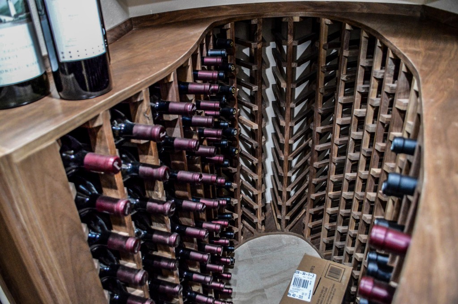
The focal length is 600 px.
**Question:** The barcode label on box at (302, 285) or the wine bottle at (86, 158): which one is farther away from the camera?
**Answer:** As for the barcode label on box at (302, 285) and the wine bottle at (86, 158), the farther away is the barcode label on box.

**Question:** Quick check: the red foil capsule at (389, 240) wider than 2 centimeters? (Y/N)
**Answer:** Y

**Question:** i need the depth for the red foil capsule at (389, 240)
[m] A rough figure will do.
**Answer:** Looking through the camera, the red foil capsule at (389, 240) is about 0.81 meters away.

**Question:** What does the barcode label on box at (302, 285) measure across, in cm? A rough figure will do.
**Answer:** The barcode label on box at (302, 285) has a width of 6 centimeters.

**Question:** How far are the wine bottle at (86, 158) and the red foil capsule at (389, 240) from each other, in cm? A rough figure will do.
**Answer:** Measured point to point, the wine bottle at (86, 158) and the red foil capsule at (389, 240) are 48 centimeters apart.

